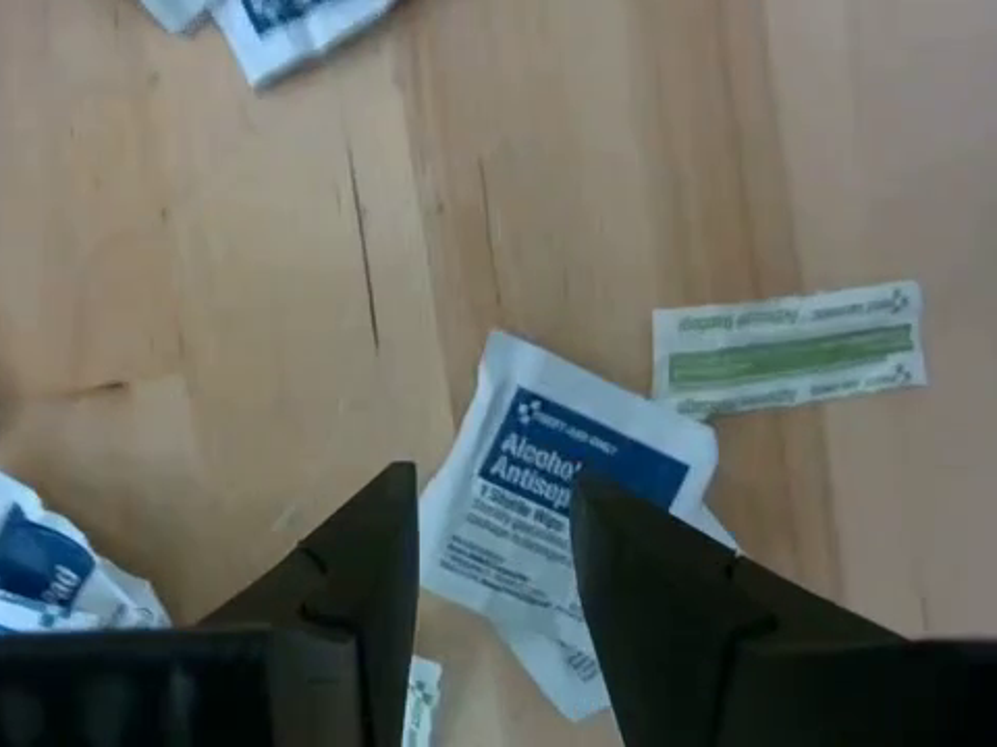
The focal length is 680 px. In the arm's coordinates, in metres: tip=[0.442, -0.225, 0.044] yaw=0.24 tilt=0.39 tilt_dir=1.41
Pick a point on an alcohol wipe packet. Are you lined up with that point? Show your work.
Alcohol wipe packet: pixel (553, 422)
Going straight down, the gripper lands at: (476, 480)
Offset right in the picture ≈ 0.015 m
Offset up in the picture ≈ 0.011 m
Picture right, in the arm's axes = (cos(yaw), sin(yaw)) = (cos(0.24), sin(0.24)) = (0.971, 0.238)
Picture up, in the arm's axes = (-sin(yaw), cos(yaw)) = (-0.238, 0.971)
Move = offset right × picture right + offset up × picture up = 0.015 × (0.971, 0.238) + 0.011 × (-0.238, 0.971) = (0.012, 0.014) m
Target = tip + move = (0.442, -0.225) + (0.012, 0.014) = (0.454, -0.211) m
Distance to move = √(0.012² + 0.014²) = 0.018 m
Lined up (within 0.02 m)? 0.018 < 0.02, so yes
